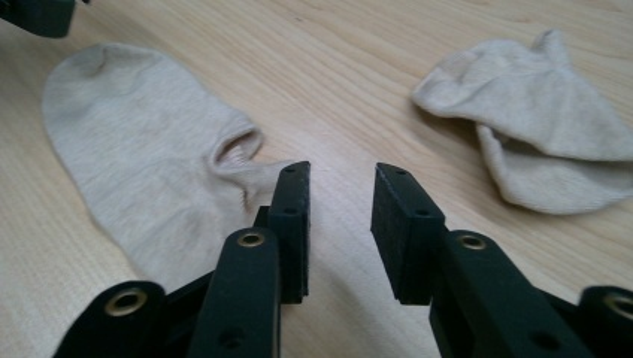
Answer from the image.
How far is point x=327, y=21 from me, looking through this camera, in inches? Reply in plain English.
The z-distance from the camera to point x=327, y=21 is 8.9 in.
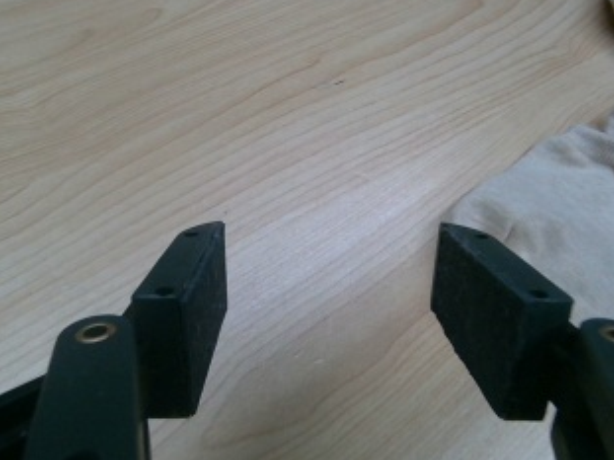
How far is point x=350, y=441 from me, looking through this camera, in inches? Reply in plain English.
The z-distance from the camera to point x=350, y=441 is 5.1 in.
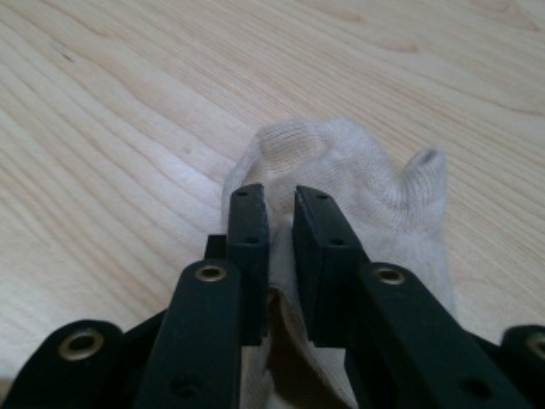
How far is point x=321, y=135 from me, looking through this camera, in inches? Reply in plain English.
The z-distance from the camera to point x=321, y=135 is 5.3 in.
